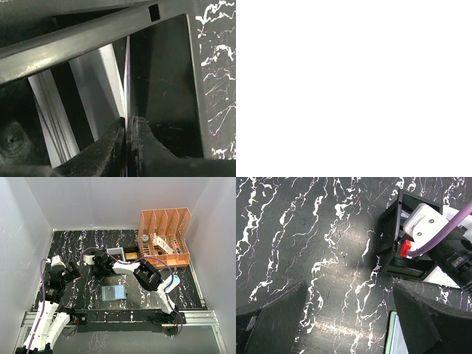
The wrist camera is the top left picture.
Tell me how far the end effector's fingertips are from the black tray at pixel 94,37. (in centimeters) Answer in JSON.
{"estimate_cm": 6}
